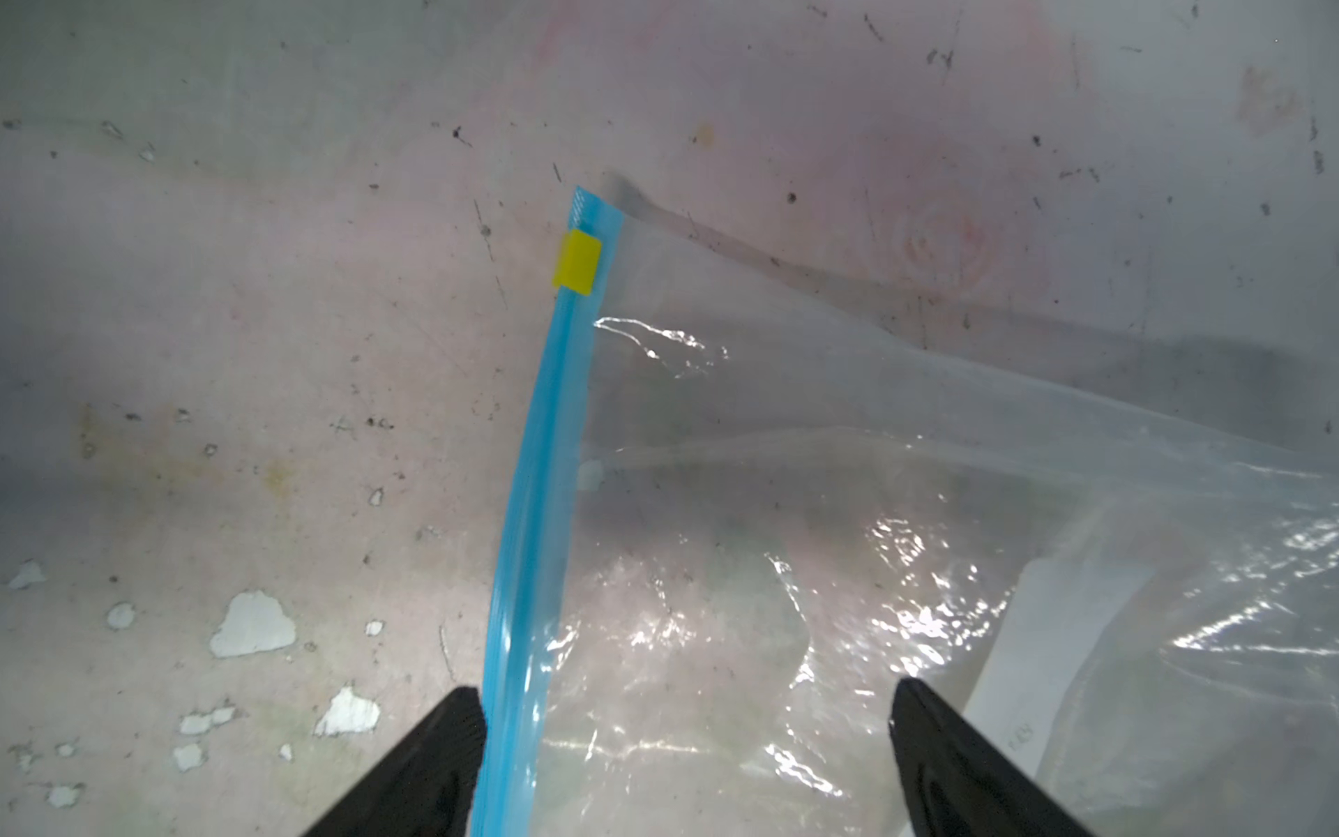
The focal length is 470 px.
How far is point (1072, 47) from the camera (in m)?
0.168
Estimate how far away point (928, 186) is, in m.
0.162
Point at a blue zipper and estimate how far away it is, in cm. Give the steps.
Position in the image: (537, 530)
Edges: (507, 509), (570, 519)
Span in pixels = sqrt((570 - 507)**2 + (519 - 509)**2) = 64 px
True span ~ 1.9 cm
Depth = focal length * true span / span in pixels = 470 * 1.9 / 64 = 14.0 cm
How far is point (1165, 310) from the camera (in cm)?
18.1
